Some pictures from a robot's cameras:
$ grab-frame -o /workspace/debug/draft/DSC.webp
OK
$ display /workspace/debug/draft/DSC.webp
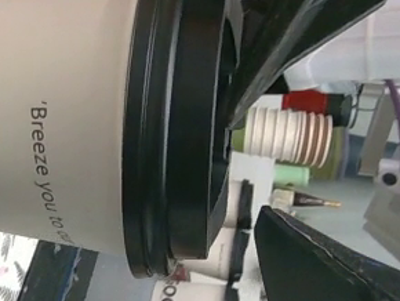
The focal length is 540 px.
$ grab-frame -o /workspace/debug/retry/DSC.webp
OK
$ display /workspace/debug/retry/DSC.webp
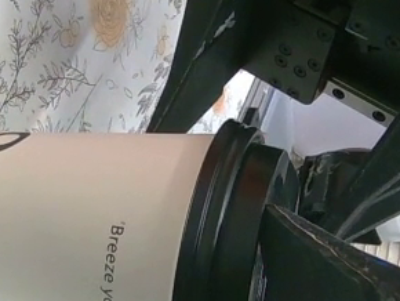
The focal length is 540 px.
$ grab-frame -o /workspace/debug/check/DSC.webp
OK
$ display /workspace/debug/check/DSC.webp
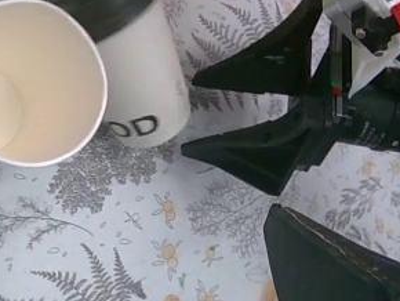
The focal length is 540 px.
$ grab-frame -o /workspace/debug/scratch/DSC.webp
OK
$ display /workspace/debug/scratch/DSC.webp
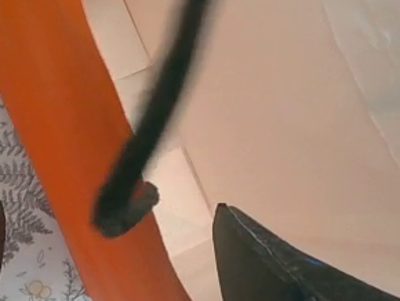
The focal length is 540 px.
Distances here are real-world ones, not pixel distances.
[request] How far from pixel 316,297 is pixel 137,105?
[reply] 0.333 metres
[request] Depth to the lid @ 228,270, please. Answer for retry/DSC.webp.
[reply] 0.144 metres
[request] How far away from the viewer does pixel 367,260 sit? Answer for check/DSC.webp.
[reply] 0.108 metres
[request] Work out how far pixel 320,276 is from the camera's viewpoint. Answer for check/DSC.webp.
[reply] 0.117 metres
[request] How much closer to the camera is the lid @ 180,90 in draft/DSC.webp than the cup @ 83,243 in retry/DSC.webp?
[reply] 0.042 metres
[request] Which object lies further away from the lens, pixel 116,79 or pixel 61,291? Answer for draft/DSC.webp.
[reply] Pixel 61,291
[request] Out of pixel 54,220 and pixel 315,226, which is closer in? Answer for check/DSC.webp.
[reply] Pixel 315,226
